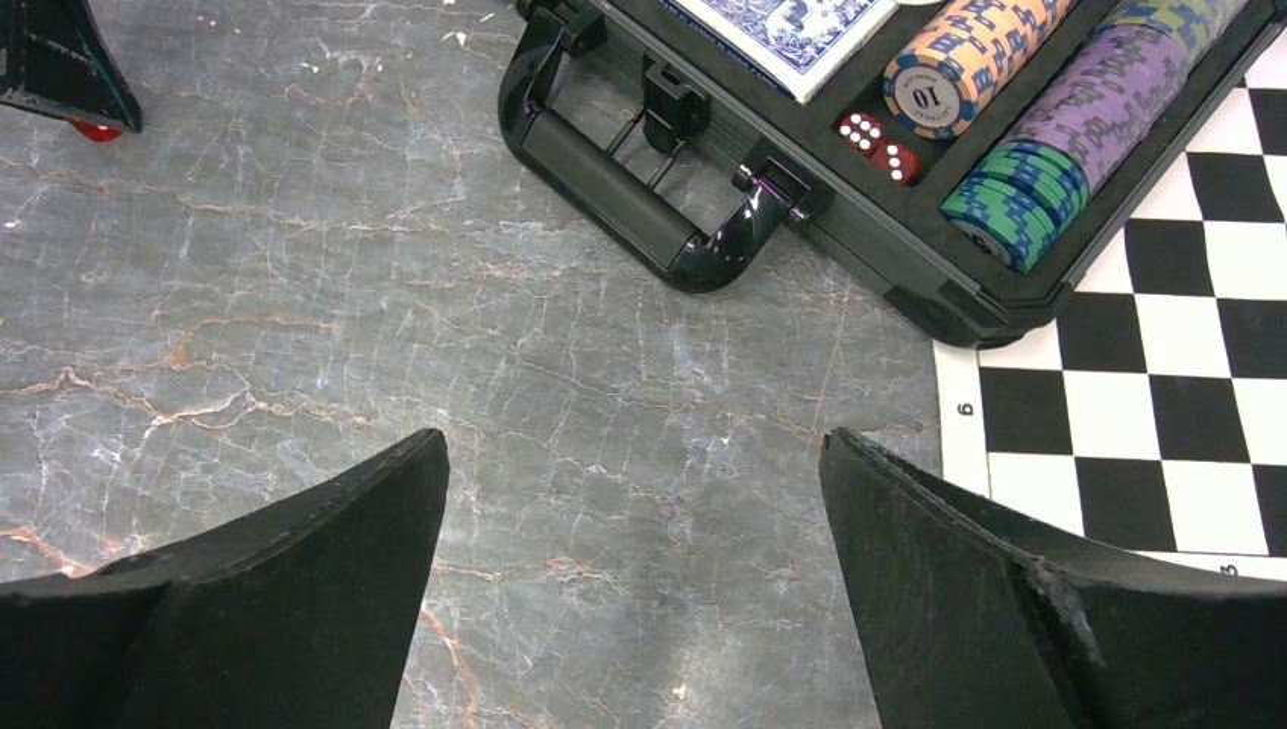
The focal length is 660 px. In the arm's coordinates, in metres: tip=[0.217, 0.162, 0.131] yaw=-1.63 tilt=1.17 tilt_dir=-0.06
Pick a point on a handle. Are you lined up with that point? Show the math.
Handle: pixel (698, 261)
Spot straight below the gripper: (635, 492)
Error right in the picture ≈ 0.026 m
Error up in the picture ≈ 0.091 m
Picture right, in the arm's axes = (cos(yaw), sin(yaw)) = (cos(-1.63), sin(-1.63)) = (-0.059, -0.998)
Picture up, in the arm's axes = (-sin(yaw), cos(yaw)) = (0.998, -0.059)
Move = error right × picture right + error up × picture up = 0.026 × (-0.059, -0.998) + 0.091 × (0.998, -0.059) = (0.089, -0.031) m
New position = tip + move = (0.217, 0.162) + (0.089, -0.031) = (0.306, 0.131) m
Length of the move = √(0.089² + (-0.031)²) = 0.094 m
Lined up (within 0.02 m)? 0.094 ≥ 0.02, so no
